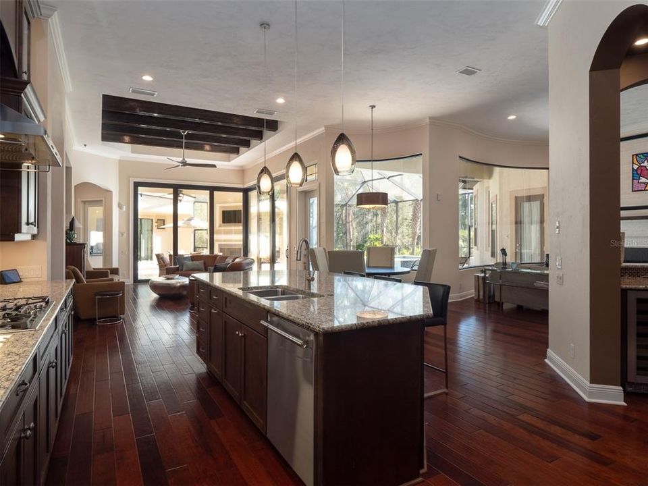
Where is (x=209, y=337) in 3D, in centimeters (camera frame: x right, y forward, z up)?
(-102, 340, -85)

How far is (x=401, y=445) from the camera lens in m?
1.97

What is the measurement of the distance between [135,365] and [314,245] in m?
4.58

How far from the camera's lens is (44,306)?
7.61ft

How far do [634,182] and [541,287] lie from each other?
2170 mm

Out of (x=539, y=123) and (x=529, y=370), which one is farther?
(x=539, y=123)

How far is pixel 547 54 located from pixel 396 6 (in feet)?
7.15

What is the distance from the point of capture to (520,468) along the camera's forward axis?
6.94 ft

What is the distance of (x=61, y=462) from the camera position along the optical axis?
7.26ft

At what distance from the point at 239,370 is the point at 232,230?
921 centimetres

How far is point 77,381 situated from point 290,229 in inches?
216

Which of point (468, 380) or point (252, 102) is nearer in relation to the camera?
point (468, 380)

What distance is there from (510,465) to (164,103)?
256 inches

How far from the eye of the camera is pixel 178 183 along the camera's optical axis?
1073 centimetres

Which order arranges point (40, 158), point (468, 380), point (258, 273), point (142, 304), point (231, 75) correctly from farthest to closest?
point (142, 304) > point (231, 75) > point (258, 273) > point (468, 380) > point (40, 158)

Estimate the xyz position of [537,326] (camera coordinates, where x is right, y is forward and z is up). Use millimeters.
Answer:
(3025, 5380, -1181)

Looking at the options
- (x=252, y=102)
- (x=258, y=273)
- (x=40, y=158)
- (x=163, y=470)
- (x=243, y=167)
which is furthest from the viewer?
(x=243, y=167)

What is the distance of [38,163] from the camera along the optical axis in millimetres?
2717

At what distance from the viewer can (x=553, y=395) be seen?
10.1 feet

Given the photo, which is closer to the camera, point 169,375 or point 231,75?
point 169,375

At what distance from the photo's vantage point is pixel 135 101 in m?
6.16

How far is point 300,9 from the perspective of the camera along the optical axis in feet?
11.5

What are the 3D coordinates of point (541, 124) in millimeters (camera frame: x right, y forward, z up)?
(4072, 7130, 2223)
